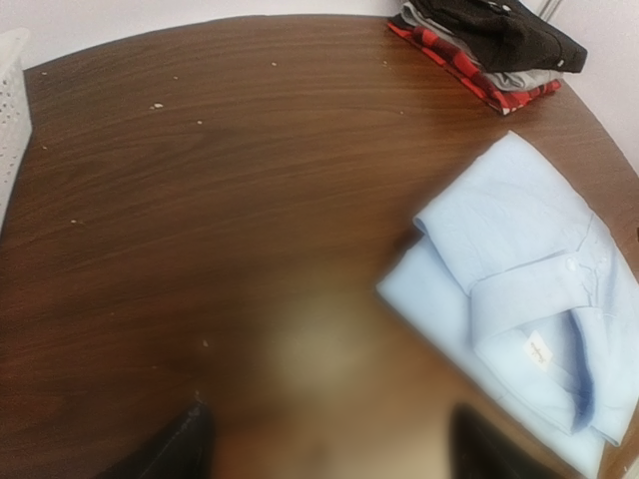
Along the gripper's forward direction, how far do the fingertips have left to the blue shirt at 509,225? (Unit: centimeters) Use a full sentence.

To be level with the blue shirt at 509,225, the gripper must still advance 17.1 cm.

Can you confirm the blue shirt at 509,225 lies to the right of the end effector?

Yep.

